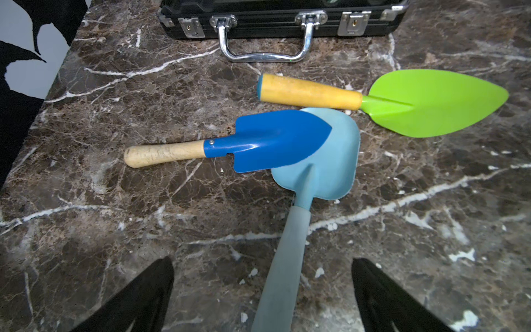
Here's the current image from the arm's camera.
[request] Which direction word would guide someone correctly about where the green shovel at x=423, y=103 is relative to the blue shovel at x=275, y=139, right or left?
[reply] Right
[request] If I poke the right side of the green shovel at x=423, y=103, as seen in the image, does it move closer to the blue shovel at x=275, y=139?
[reply] Yes
